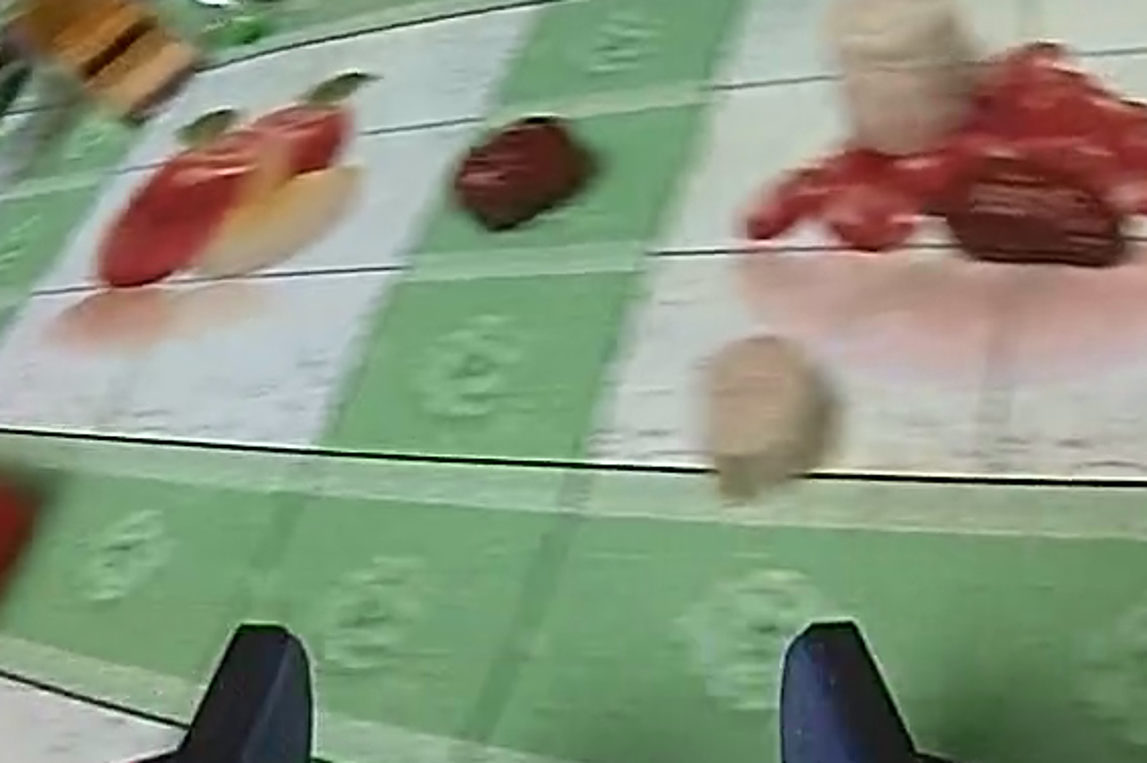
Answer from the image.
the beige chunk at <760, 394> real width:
2 centimeters
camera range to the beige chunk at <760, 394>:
19 centimeters
